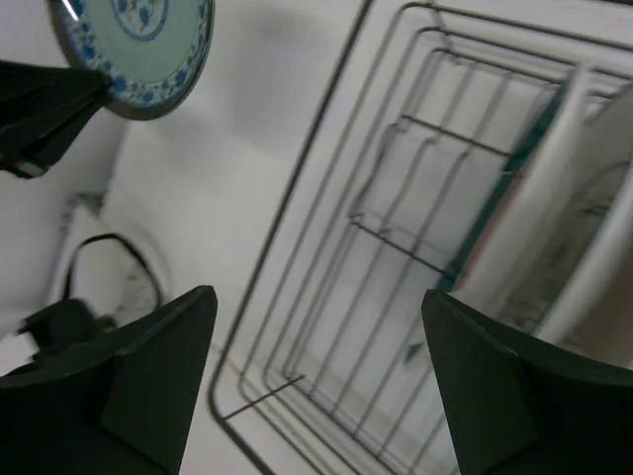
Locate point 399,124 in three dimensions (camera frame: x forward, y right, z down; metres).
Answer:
(0.377, 0.073, -0.115)

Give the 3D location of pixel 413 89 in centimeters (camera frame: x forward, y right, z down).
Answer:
(36.6, 8.5, -14.4)

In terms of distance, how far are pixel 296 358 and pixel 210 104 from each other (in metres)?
0.347

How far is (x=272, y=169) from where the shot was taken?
46.2cm

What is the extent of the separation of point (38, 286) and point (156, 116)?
730 millimetres

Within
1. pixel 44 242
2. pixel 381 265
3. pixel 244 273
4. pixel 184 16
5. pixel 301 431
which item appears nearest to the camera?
pixel 184 16

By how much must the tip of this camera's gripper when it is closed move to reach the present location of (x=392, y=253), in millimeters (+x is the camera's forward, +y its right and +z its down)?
(232, 70, -10)

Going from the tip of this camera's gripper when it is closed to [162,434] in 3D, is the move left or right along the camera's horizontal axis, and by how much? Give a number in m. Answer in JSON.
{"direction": "left", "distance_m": 0.040}

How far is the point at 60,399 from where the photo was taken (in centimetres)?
6.3

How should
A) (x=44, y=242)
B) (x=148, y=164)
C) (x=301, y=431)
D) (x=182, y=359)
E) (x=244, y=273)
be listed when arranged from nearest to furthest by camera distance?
(x=182, y=359), (x=301, y=431), (x=244, y=273), (x=148, y=164), (x=44, y=242)

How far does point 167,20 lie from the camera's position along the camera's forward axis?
0.761 ft

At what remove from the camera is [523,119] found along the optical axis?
1.040 ft

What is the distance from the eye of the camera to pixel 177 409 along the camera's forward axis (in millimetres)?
112

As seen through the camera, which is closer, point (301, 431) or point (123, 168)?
point (301, 431)

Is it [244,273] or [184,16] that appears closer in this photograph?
[184,16]

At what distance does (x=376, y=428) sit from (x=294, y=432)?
0.107 meters

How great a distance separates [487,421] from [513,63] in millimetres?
321

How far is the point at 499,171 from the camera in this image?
0.328 metres

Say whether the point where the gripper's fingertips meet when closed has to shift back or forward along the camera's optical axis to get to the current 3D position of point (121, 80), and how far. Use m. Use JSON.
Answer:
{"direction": "forward", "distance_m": 0.128}

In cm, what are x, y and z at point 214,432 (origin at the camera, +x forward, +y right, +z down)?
(51.4, -14.6, 25.4)

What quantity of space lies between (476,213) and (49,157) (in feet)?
1.132

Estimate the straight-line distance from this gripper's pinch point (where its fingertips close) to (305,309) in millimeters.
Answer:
295

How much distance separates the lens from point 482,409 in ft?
0.317

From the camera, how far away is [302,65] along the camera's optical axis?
1.430 feet

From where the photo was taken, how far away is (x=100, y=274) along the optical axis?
0.618m

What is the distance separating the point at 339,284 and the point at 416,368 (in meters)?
0.113

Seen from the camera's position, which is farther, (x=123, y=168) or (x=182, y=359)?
(x=123, y=168)
